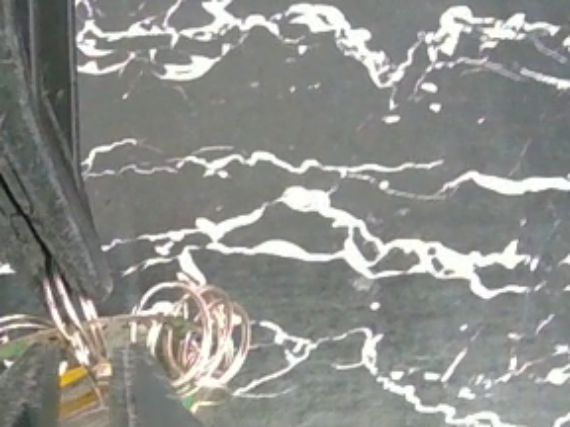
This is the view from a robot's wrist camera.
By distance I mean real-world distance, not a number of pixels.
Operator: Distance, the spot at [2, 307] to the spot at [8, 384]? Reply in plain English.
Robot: The real-world distance between the spot at [2, 307] and the spot at [8, 384] is approximately 253 mm.
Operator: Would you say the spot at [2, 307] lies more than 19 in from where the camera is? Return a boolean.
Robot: false
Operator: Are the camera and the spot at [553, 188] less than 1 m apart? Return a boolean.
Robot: true
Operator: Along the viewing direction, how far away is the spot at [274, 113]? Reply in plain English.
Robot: From the lens, the spot at [274, 113] is about 422 mm away.
